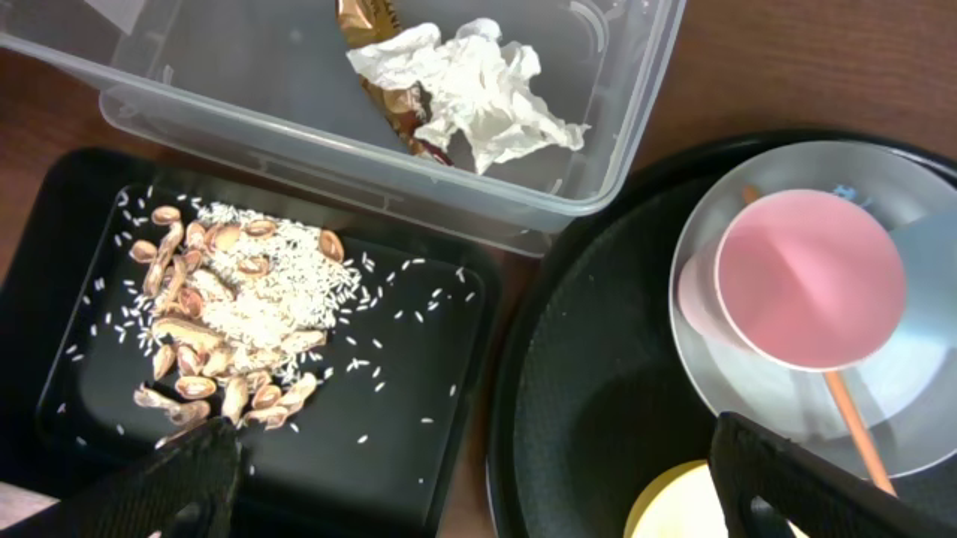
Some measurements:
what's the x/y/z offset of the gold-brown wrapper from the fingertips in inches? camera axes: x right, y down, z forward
-1.9, -5.1, 7.5

